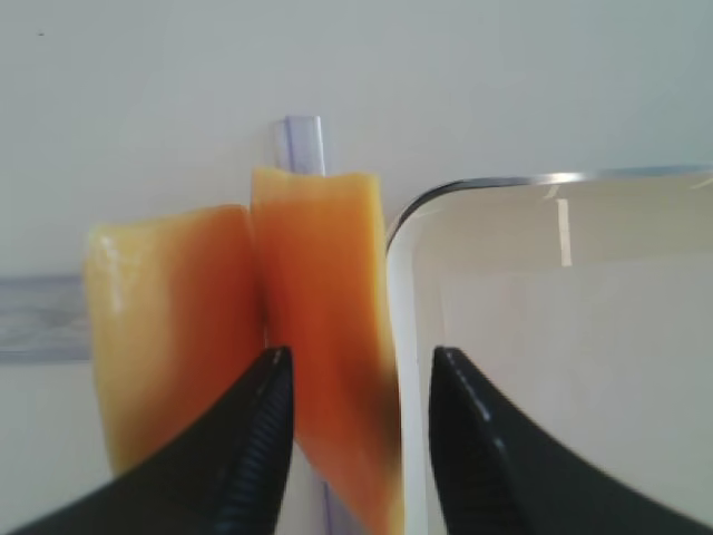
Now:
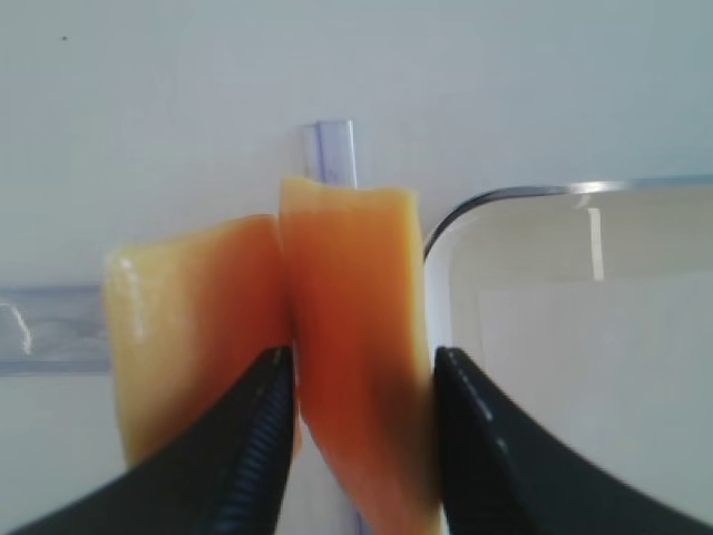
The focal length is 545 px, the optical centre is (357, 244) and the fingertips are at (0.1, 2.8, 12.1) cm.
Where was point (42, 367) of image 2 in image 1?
[16, 357]
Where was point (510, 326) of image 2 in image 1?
[473, 311]
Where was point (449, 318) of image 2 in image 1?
[413, 305]
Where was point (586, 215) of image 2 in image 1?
[554, 206]
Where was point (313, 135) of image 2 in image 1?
[283, 130]
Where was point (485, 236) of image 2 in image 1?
[448, 226]
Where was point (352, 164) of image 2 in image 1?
[320, 158]
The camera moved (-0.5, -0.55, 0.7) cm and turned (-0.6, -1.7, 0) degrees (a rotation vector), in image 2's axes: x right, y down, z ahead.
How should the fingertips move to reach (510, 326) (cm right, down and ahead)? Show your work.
Same point in image 1: (473, 311)
Lens distortion: small
Corrected for the turn = (473, 311) rotated by (0.6, 1.7, 0) degrees = (490, 306)
Shift in x = 490 - 510 = -20 px
Pixels from centre = 490 - 357 = 133 px
Depth = (focal length · move right - pixels from centre · move ahead) / shift = (545 · (-0.5) - 133 · 0.7) / (-20) = (-272.5 - 93.1) / (-20) = -365.6 / (-20) = 18.3 cm
Right of the camera = (x - centre x) · depth / focal length = (510 - 357) · 18.3 / 545 = 5.1 cm
Down from the camera = (y - centre y) · depth / focal length = (326 - 244) · 18.3 / 545 = 2.8 cm
From the fingertips = (right, down, depth) - fingertips = (5.1, 2.8, 18.3) - (0.1, 2.8, 12.1) = (5.0, 0.0, 6.2) cm
Would closing now pinch that exact spot? no
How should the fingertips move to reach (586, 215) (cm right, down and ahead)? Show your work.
Same point in image 1: (554, 206)
Lens distortion: small
Corrected for the turn = (554, 206) rotated by (0.6, 1.7, 0) degrees = (573, 200)
Shift in y = 200 - 215 = -15 px
Pixels from centre = 200 - 244 = -44 px
Depth = (focal length · move down - pixels from centre · move ahead) / shift = (545 · (-0.55) - (-44) · 0.7) / (-15) = (-299.75 - (-30.8)) / (-15) = -268.95 / (-15) = 17.9 cm
Right of the camera = (x - centre x) · depth / focal length = (586 - 357) · 17.9 / 545 = 7.5 cm
Down from the camera = (y - centre y) · depth / focal length = (215 - 244) · 17.9 / 545 = -1.0 cm
From the fingertips = (right, down, depth) - fingertips = (7.5, -1.0, 17.9) - (0.1, 2.8, 12.1) = (7.4, -3.8, 5.8) cm
Would closing now pinch that exact spot? no
